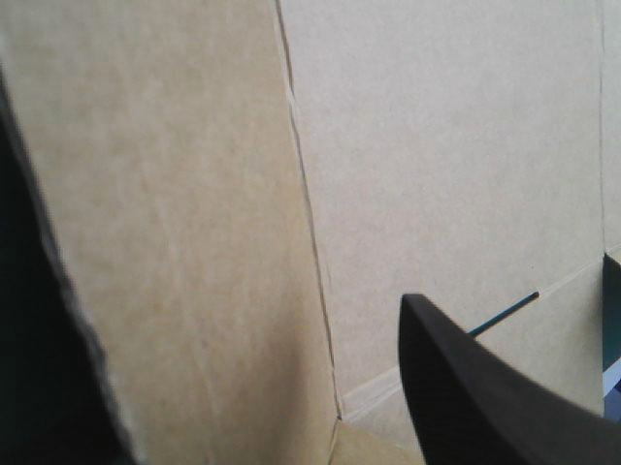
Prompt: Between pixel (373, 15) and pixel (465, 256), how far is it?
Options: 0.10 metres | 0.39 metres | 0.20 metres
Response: 0.10 metres

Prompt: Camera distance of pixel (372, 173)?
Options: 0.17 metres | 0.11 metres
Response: 0.17 metres

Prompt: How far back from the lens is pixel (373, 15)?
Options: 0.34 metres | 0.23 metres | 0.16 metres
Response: 0.16 metres

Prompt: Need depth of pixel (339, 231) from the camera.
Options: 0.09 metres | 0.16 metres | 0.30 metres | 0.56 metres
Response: 0.16 metres

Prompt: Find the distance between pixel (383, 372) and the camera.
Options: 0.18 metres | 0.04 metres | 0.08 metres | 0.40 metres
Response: 0.18 metres

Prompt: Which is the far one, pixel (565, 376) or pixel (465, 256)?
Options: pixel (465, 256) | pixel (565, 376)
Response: pixel (565, 376)

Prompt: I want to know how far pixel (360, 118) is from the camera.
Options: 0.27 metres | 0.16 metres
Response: 0.16 metres

